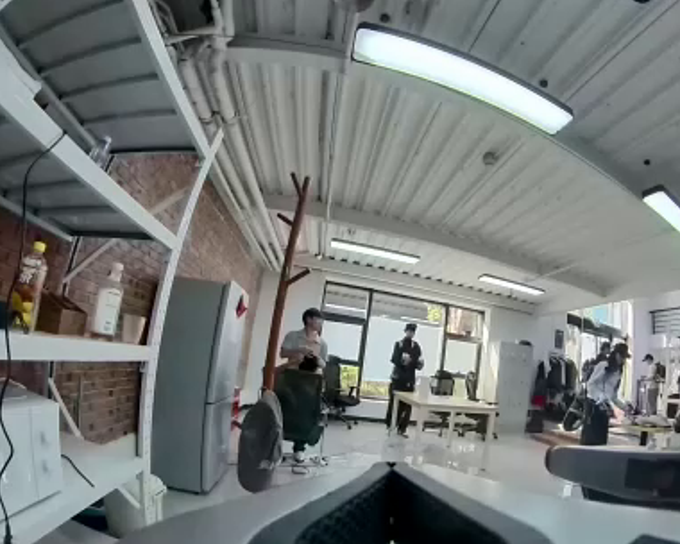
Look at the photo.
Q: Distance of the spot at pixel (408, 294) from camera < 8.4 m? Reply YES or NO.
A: YES
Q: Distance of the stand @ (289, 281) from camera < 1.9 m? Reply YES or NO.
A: YES
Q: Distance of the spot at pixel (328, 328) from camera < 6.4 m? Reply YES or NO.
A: YES
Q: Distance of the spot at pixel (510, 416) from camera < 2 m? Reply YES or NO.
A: NO
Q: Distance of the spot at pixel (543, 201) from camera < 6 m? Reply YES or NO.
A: YES
